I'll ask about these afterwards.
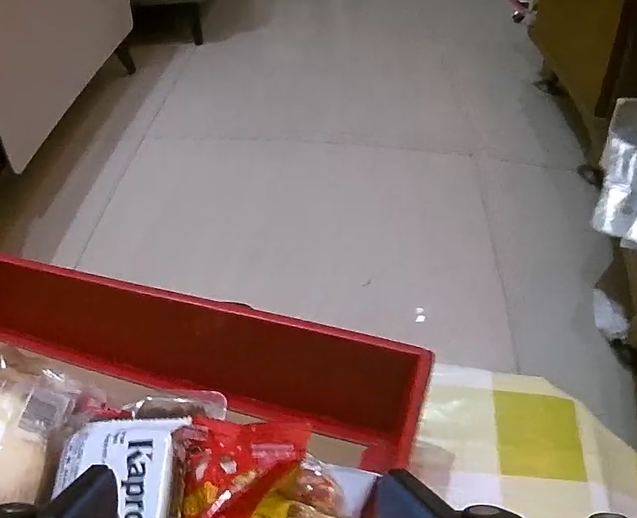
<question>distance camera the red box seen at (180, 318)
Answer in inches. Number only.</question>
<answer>10</answer>
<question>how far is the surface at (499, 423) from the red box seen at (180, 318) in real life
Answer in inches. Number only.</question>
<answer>7</answer>
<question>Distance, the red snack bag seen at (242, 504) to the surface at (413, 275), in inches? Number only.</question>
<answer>23</answer>
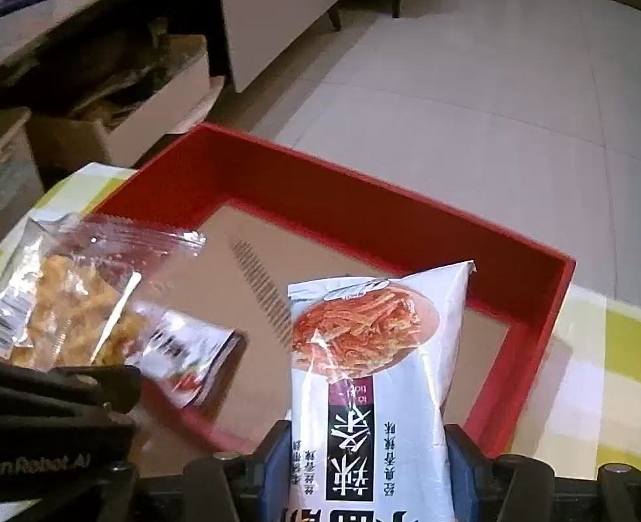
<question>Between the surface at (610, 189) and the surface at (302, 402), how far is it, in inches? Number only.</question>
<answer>35</answer>
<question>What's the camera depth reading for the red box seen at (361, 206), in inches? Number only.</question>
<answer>13</answer>
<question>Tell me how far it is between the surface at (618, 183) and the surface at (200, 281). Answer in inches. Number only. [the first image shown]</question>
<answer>22</answer>
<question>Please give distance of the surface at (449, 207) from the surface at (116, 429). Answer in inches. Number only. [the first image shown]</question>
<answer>28</answer>
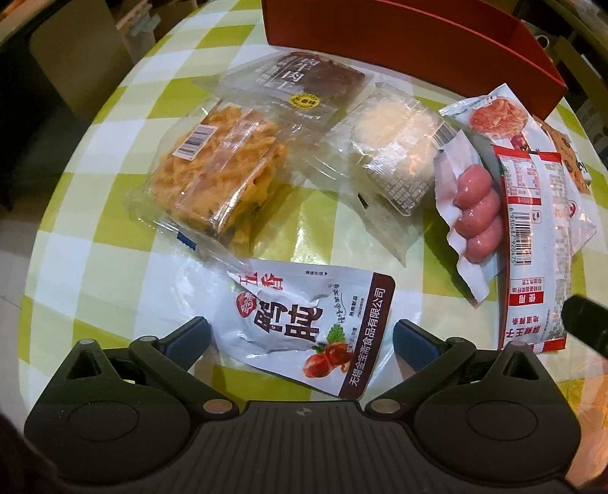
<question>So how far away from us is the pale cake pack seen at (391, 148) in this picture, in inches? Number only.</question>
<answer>5</answer>
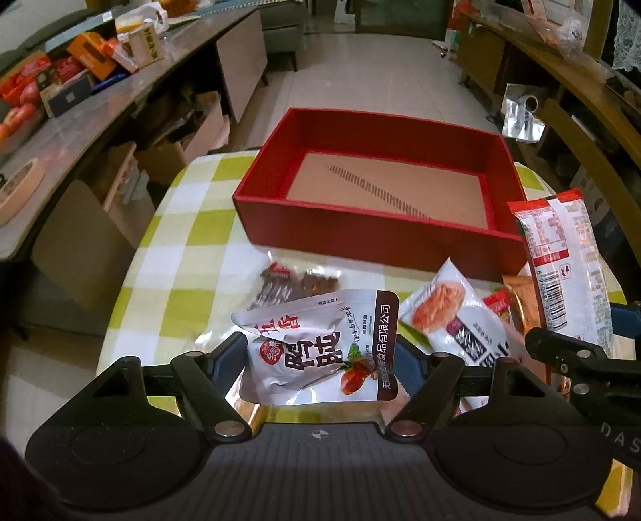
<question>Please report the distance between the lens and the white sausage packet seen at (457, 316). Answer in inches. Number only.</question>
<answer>8</answer>
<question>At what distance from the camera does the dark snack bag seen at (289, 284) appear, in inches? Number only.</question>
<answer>10</answer>
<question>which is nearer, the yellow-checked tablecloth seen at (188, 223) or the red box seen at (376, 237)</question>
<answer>red box</answer>
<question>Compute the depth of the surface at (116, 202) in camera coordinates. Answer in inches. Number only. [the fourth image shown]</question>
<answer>14</answer>
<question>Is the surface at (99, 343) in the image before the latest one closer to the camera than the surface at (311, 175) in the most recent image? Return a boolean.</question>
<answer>true</answer>
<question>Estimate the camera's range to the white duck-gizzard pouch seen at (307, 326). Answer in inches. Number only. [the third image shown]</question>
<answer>5</answer>
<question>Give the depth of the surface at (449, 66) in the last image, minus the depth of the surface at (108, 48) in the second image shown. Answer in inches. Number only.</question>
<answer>26</answer>
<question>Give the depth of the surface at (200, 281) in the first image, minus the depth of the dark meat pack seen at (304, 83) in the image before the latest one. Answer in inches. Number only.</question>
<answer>23</answer>
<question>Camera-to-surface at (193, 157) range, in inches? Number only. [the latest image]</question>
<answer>22</answer>
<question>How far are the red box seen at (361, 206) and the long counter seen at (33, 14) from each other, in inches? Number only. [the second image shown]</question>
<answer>18</answer>
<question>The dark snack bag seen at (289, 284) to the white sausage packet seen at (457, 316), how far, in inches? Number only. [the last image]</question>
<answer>6</answer>
